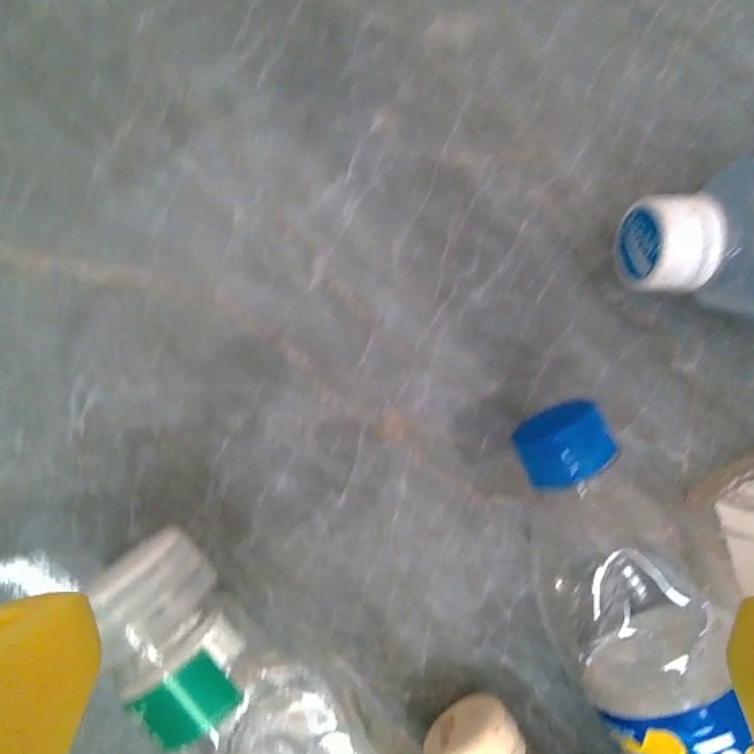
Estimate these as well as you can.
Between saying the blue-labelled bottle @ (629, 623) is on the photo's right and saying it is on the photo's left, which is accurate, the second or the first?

the first

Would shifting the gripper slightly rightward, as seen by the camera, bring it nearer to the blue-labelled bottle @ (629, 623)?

yes

